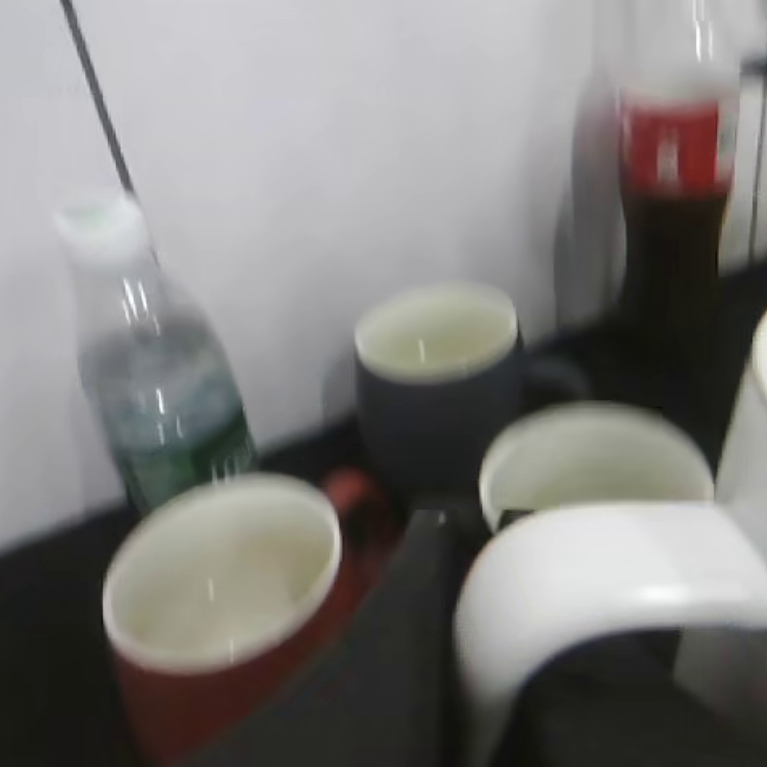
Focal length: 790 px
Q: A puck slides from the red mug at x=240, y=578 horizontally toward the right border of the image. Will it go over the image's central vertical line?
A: yes
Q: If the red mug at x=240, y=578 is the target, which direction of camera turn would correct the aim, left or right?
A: left
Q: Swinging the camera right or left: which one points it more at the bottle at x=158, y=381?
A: left
